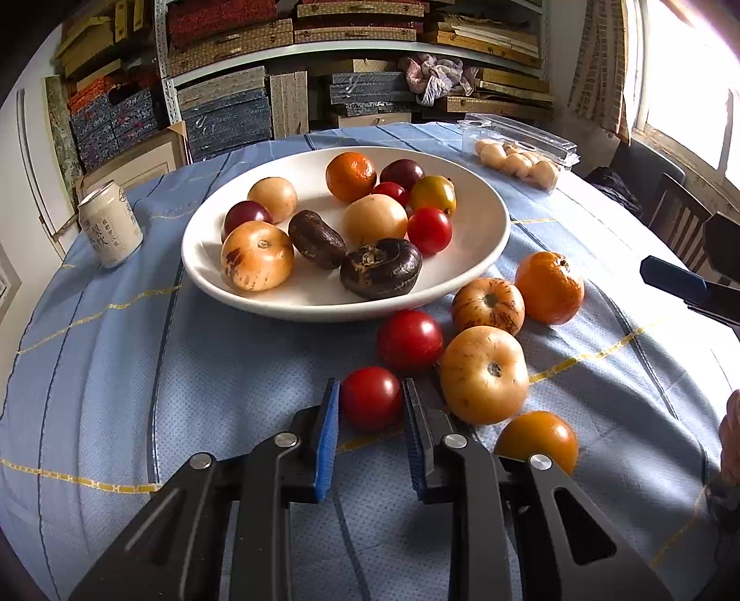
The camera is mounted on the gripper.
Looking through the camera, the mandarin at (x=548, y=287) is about 14.1 centimetres away.
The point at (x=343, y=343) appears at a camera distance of 15.7 centimetres.
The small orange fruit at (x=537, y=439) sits 8.6 centimetres from the camera.
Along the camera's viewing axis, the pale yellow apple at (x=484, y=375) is 11.0 centimetres out.
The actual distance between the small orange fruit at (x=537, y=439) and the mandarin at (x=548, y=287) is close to 9.2 centimetres.
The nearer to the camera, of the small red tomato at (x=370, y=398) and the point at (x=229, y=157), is the small red tomato at (x=370, y=398).
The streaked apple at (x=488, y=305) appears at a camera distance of 13.8 centimetres.
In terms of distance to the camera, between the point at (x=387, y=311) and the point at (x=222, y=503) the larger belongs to the point at (x=387, y=311).
